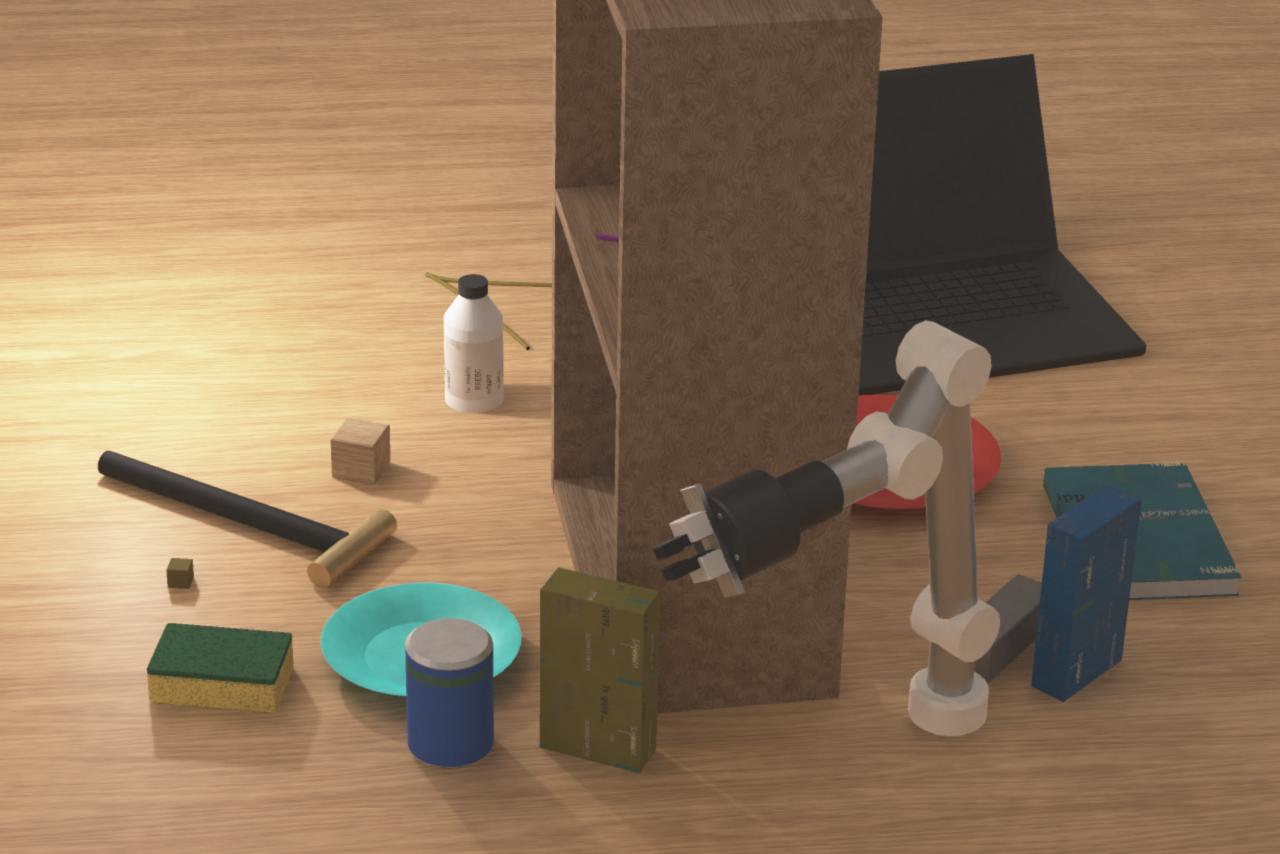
Where along the depth axis is the spot at pixel (1204, 378), counting from the camera, in metres? Tell me briefly.
Answer:
I'd say 3.18m.
How far does the block at (180, 573) sit from the bottle at (473, 348), in metres? Tell me briefly.
Answer:
Just about 0.42m.
What's the depth of the block at (180, 573) in this frame, in metres? Tell me briefly.
Answer:
The camera is 2.80m from the block at (180, 573).
depth from camera for the box at (599, 669)
(in metres) Tell me briefly.
Answer:
2.54m or so.
Can you tell me which is farther away, the can at (449, 693) or the bottle at (473, 348)? Tell me briefly.
Answer:
My answer is the bottle.
What's the camera's distance to the spot at pixel (342, 537), in metres? Tell me briefly.
Answer:
Its depth is about 2.84m.
